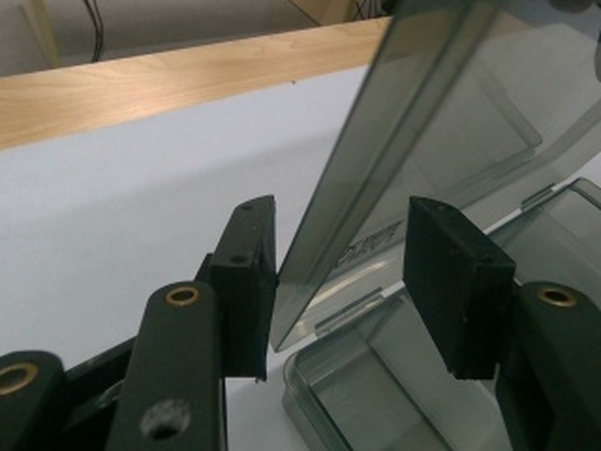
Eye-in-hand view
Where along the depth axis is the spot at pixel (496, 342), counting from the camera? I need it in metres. 0.081 m
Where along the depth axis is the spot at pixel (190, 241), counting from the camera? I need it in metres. 0.197 m
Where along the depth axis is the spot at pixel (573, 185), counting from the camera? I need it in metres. 0.220 m
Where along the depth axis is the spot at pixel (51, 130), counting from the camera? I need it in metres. 0.258 m
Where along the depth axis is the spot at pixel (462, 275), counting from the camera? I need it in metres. 0.078 m
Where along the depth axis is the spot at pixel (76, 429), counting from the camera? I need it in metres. 0.062 m
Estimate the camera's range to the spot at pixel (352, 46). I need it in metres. 0.398 m
